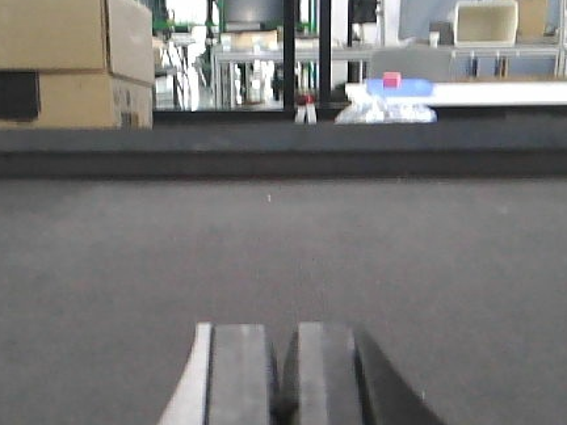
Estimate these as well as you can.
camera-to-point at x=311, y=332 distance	11.3 cm.
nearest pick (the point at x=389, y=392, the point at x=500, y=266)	The point at x=389, y=392.
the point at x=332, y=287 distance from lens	60.0 cm.
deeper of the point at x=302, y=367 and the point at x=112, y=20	The point at x=112, y=20.
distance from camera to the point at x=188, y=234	74.9 cm.
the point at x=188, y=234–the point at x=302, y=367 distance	65.5 cm.
